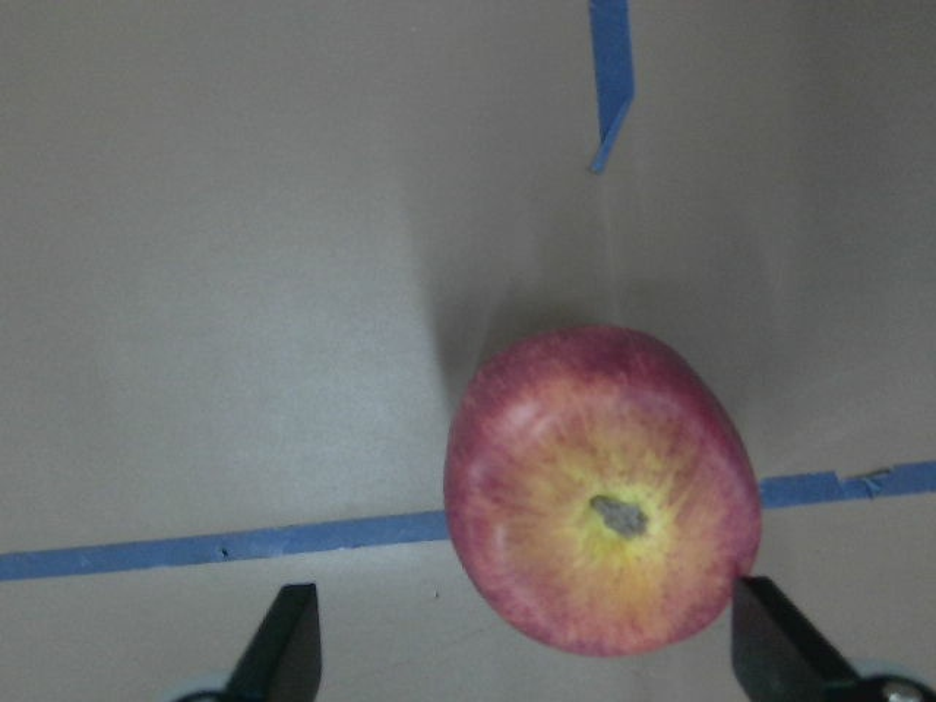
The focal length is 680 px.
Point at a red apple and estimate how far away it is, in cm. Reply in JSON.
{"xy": [603, 503], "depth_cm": 14.0}
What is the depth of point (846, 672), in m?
0.111
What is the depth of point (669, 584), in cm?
14.2
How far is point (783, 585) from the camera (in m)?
0.208
